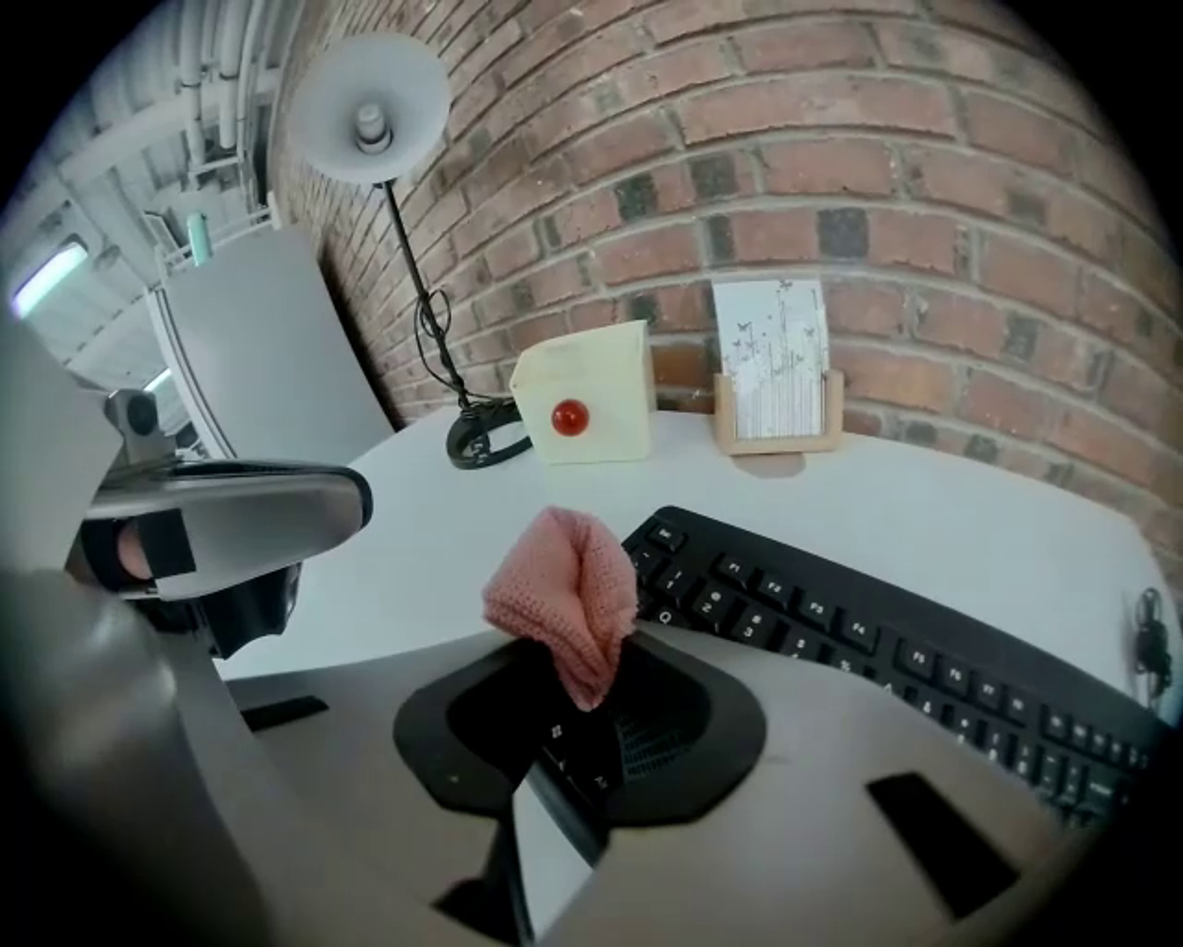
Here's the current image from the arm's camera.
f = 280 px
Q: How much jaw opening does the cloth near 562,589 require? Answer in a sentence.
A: For the cloth near 562,589, the width is 5.1 cm.
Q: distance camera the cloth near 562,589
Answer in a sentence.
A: The cloth near 562,589 appears at a camera distance of 9.1 cm.
